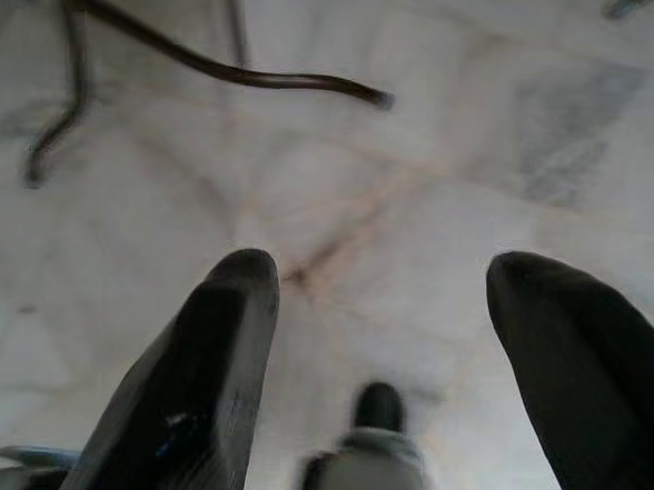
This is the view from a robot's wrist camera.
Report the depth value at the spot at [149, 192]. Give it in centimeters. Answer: 79.8 centimeters
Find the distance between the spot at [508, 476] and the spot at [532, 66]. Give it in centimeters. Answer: 63.7 centimeters
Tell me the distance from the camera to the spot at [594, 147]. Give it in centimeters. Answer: 66.8 centimeters
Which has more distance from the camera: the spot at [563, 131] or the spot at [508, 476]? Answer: the spot at [563, 131]
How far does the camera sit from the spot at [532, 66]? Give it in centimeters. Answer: 76.0 centimeters
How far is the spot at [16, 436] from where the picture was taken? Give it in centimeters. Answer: 72.2 centimeters
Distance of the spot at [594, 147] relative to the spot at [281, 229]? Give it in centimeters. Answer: 48.5 centimeters
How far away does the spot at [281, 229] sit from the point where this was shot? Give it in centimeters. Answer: 70.0 centimeters
